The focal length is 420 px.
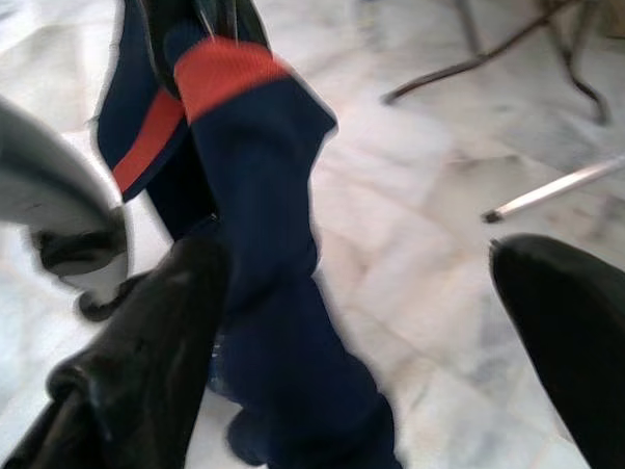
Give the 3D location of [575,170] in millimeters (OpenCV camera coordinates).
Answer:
(647, -159, 1030)

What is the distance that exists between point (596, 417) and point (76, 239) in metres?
0.465

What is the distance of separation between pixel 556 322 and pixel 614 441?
0.066ft

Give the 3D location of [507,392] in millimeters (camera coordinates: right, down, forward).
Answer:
(373, 302, 809)

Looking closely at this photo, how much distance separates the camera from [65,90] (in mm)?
926

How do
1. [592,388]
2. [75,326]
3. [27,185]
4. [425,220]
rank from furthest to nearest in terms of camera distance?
[425,220] → [75,326] → [27,185] → [592,388]

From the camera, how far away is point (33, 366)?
0.707 m

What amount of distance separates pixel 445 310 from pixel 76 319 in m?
0.704

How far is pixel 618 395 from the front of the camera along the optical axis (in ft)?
0.231

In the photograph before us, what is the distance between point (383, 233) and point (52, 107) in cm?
77.6

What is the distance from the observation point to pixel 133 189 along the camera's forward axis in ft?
0.724

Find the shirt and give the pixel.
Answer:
[256, 243]

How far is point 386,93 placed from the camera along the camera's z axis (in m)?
1.058

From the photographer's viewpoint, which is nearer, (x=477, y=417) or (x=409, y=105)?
(x=477, y=417)

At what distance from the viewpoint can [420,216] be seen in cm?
92.8

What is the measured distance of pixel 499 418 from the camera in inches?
31.00

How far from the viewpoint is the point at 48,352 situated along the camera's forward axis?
719mm

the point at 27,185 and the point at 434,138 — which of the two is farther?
the point at 434,138
